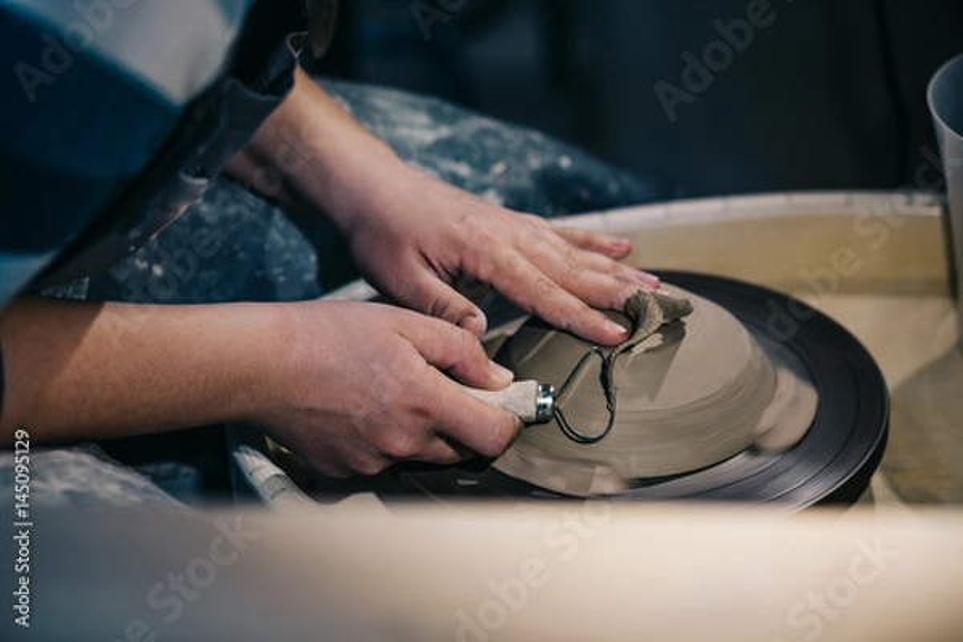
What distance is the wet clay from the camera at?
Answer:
Roughly 81.8 cm from the viewpoint.
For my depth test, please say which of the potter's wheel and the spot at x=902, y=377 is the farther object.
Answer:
The spot at x=902, y=377 is deeper.
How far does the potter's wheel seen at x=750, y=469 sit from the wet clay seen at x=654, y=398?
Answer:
Best guess: 6.6 cm.
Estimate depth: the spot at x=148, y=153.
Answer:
It's roughly 76.0 cm from the lens.
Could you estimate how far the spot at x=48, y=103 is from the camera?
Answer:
74.0 cm, roughly.
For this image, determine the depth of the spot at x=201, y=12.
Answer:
Maybe 76.1 cm.
